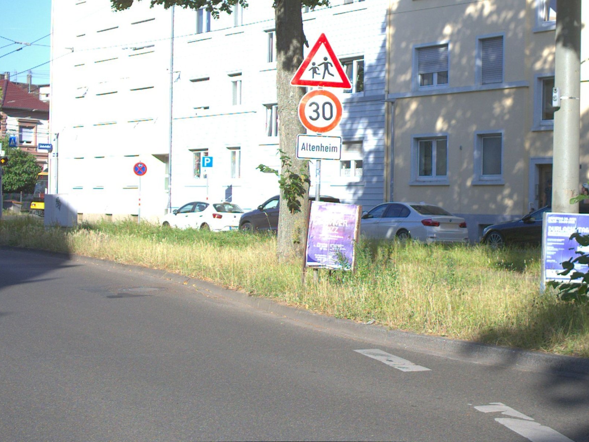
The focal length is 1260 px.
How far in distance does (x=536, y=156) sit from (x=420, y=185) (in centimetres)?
520

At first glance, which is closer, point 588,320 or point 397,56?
point 588,320

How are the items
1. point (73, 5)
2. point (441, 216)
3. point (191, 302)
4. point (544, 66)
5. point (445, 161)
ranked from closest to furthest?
point (191, 302)
point (441, 216)
point (544, 66)
point (445, 161)
point (73, 5)

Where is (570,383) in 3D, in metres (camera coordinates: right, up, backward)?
(2.12, -1.24, -9.69)

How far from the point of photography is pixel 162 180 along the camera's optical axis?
56.2 m

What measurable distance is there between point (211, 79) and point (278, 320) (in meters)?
39.2

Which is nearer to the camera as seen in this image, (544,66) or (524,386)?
(524,386)

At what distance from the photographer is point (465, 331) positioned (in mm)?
11858

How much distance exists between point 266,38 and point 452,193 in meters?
12.5

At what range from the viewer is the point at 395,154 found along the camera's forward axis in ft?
139

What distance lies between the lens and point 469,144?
39601 mm

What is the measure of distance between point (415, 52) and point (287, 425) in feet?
113

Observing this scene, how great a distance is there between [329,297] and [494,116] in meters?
25.0

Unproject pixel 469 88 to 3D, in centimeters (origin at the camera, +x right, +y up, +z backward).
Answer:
(551, 412, -3958)

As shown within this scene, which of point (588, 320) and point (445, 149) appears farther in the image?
point (445, 149)

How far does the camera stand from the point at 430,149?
4150 cm

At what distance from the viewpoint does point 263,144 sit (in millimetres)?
49244

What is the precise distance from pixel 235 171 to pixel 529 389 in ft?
137

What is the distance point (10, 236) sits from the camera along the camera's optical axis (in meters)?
33.6

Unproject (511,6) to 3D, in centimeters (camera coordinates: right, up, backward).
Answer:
(656, 645, -3815)

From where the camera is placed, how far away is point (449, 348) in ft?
38.1

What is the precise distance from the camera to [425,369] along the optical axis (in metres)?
10.6

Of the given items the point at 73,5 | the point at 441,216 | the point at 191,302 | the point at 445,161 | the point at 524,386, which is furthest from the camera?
the point at 73,5
